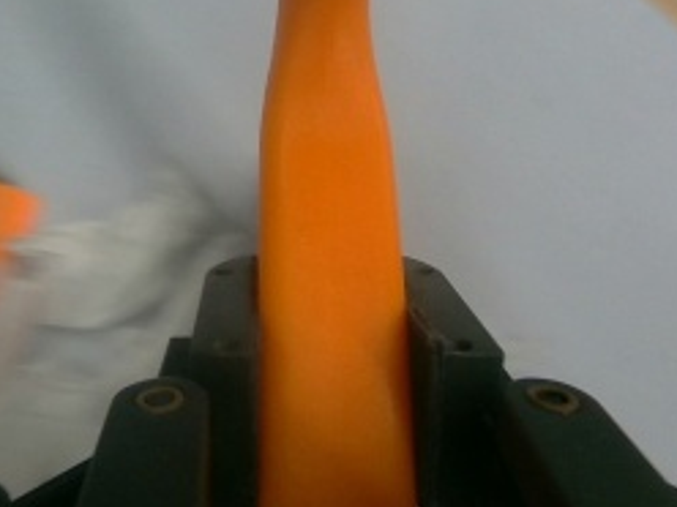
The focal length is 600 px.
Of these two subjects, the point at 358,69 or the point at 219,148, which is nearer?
the point at 358,69

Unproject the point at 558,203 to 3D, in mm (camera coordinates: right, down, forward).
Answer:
(68, -16, 196)

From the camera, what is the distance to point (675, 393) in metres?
0.184

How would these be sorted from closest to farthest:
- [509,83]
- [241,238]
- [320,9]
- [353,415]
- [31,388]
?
[353,415]
[320,9]
[31,388]
[241,238]
[509,83]

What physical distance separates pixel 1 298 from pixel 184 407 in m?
0.099

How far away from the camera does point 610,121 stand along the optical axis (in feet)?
0.701

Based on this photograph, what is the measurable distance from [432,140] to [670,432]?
10.9 centimetres

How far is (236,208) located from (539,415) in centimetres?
11.3

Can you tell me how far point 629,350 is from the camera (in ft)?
0.606

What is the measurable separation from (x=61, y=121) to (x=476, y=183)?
0.125 metres

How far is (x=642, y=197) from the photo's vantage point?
0.675 feet

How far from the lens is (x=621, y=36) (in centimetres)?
22.9

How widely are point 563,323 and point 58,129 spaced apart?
0.156 meters

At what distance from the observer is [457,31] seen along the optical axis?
0.209m

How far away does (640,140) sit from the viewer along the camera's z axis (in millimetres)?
214

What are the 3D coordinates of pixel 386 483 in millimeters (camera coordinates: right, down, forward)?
(6, 31, 81)

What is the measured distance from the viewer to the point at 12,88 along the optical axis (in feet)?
0.523

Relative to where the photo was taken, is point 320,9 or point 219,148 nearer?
point 320,9

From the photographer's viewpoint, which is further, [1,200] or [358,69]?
[1,200]

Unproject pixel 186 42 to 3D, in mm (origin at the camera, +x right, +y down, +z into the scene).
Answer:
(-47, -65, 180)

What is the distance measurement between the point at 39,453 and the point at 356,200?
3.89 inches

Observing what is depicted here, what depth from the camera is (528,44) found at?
0.216 metres

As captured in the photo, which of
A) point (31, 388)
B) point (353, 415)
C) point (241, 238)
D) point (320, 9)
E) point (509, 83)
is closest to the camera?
point (353, 415)
